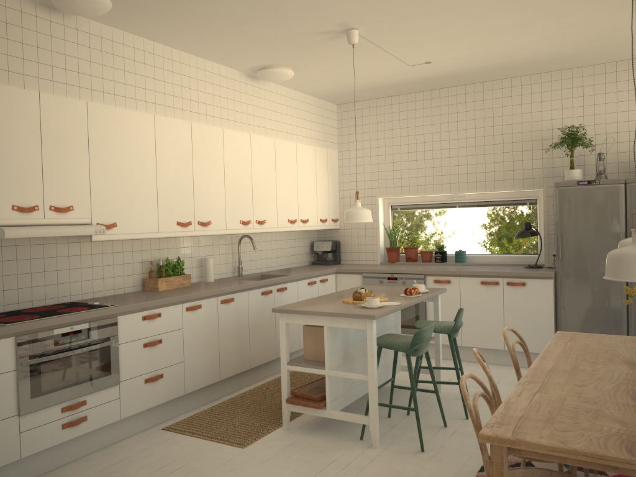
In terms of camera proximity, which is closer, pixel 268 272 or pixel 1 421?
pixel 1 421

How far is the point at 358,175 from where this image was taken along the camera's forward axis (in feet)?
21.9

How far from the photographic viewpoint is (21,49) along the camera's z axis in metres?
3.38

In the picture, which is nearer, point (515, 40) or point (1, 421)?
point (1, 421)

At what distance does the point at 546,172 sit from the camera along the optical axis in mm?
5583

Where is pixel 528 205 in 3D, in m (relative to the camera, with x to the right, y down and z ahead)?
(2.24, -0.31, 5.85)

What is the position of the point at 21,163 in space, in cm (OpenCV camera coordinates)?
(-181, -43, 336)

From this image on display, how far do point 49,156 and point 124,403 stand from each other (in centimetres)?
170

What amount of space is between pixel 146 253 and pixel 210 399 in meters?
1.31

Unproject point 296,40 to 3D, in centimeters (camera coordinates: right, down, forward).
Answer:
(-17, -154, 435)

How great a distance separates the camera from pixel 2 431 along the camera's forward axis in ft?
9.91

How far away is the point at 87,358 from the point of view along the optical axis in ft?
11.4

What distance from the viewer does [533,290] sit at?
5.16 m

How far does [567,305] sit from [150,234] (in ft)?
12.2

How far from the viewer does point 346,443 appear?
11.8 feet

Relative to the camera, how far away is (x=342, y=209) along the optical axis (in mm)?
6806

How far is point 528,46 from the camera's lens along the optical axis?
15.4 feet

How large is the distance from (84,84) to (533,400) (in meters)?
3.37

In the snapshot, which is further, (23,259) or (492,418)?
(23,259)

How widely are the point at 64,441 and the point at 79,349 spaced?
1.91 feet

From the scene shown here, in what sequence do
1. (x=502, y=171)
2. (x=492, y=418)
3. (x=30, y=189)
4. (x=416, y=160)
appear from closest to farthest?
1. (x=492, y=418)
2. (x=30, y=189)
3. (x=502, y=171)
4. (x=416, y=160)

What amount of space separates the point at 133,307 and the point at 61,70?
163 centimetres

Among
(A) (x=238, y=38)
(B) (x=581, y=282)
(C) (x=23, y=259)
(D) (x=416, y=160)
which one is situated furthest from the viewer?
(D) (x=416, y=160)
